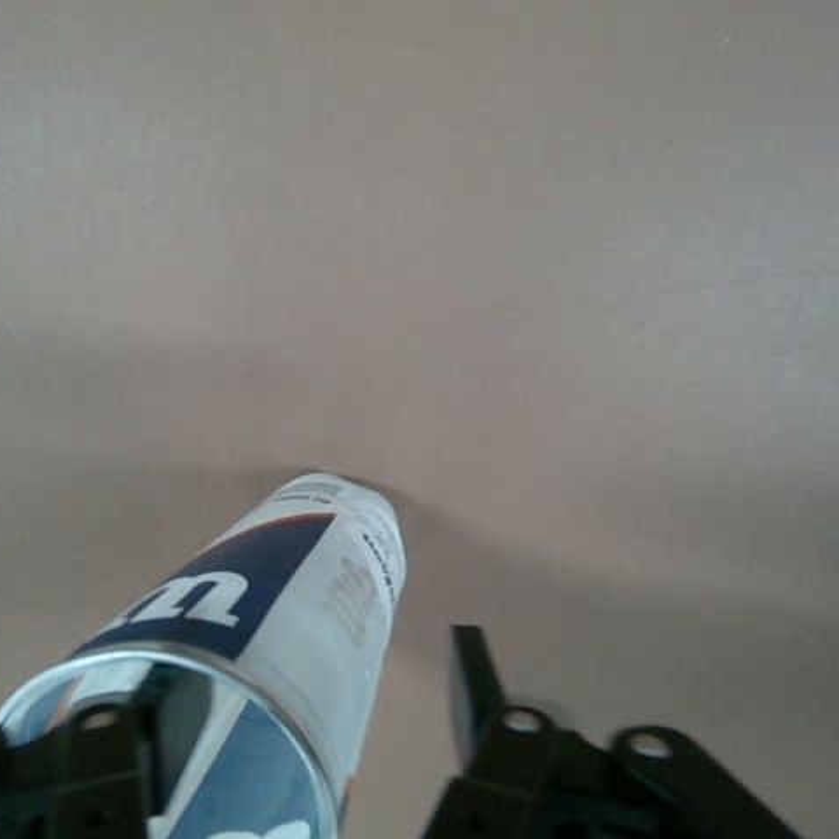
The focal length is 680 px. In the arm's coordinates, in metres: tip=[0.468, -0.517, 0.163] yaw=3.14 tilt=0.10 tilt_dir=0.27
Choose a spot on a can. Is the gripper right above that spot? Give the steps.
Can: pixel (250, 654)
Where the gripper would land: (328, 683)
Gap right in the picture ≈ -0.014 m
Gap up in the picture ≈ 0.016 m
Picture right, in the arm's axes = (cos(yaw), sin(yaw)) = (cos(3.14), sin(3.14)) = (-1.000, 0.002)
Picture up, in the arm's axes = (-sin(yaw), cos(yaw)) = (-0.002, -1.000)
Move = gap right · picture right + gap up · picture up = -0.014 · (-1.000, 0.002) + 0.016 · (-0.002, -1.000) = (0.014, -0.016) m
Goal = tip + move = (0.468, -0.517) + (0.014, -0.016) = (0.482, -0.533) m
Distance to move = √(0.014² + (-0.016)²) = 0.021 m
Lined up (within 0.02 m)? 0.021 ≥ 0.02, so no
